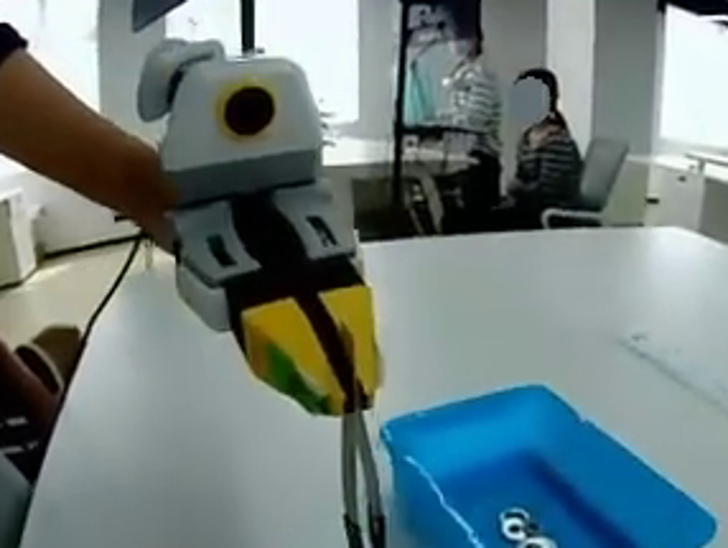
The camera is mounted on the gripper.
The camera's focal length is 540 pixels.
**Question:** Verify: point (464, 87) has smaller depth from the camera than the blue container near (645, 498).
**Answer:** Nope

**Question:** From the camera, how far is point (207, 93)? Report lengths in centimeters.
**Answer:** ~22.0cm

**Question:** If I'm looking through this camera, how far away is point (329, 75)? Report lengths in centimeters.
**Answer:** ~431.7cm

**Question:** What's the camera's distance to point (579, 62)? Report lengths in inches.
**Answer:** ~157.6in

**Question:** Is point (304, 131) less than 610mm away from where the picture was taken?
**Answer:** Yep

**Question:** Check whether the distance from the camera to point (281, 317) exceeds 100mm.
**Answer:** Yep

